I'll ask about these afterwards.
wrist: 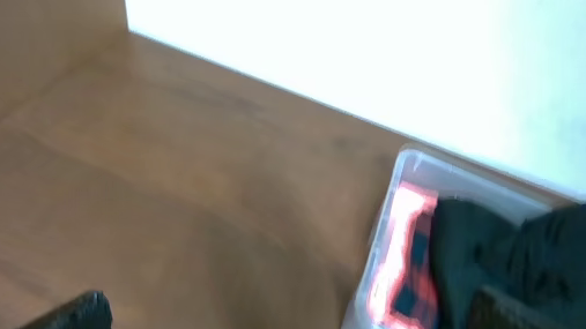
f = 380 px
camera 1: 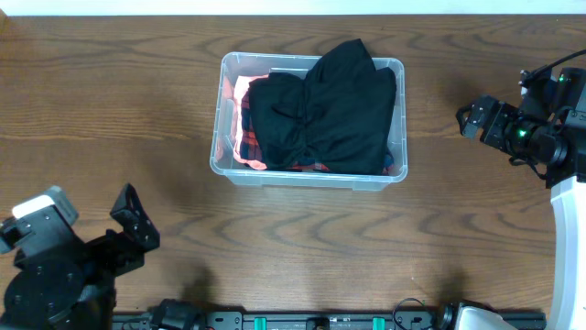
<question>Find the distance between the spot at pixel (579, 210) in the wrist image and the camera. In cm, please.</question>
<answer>The spot at pixel (579, 210) in the wrist image sits about 47.5 centimeters away.</answer>
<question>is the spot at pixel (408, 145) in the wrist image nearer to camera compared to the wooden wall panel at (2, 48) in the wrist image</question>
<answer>No</answer>
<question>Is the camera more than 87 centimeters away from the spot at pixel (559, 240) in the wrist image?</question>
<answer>No</answer>
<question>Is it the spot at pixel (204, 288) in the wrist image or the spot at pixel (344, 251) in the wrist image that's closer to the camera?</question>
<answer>The nearer one is the spot at pixel (204, 288) in the wrist image.</answer>
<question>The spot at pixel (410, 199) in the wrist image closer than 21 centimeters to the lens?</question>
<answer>No</answer>
